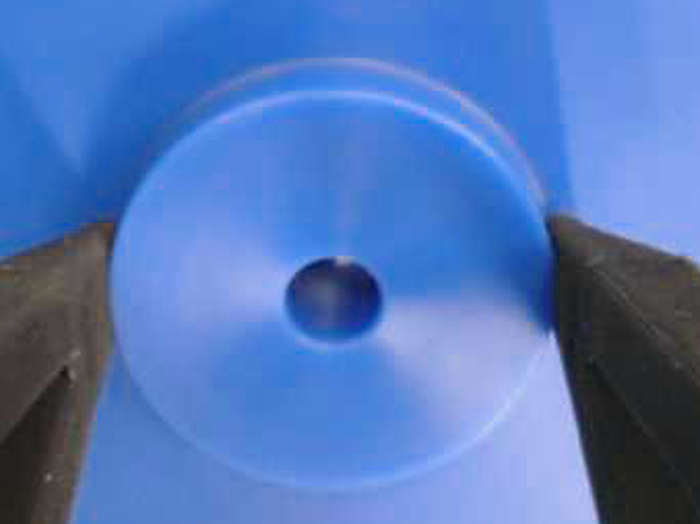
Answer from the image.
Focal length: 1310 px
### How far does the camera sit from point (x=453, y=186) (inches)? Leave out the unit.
5.6

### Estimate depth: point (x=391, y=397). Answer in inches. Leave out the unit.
5.9

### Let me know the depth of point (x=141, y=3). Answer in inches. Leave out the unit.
6.1

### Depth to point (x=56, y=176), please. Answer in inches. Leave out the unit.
6.3

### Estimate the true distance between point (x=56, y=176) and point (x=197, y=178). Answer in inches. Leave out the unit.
1.1

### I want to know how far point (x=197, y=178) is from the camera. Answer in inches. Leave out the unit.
5.6

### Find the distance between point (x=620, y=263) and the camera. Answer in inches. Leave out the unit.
5.4

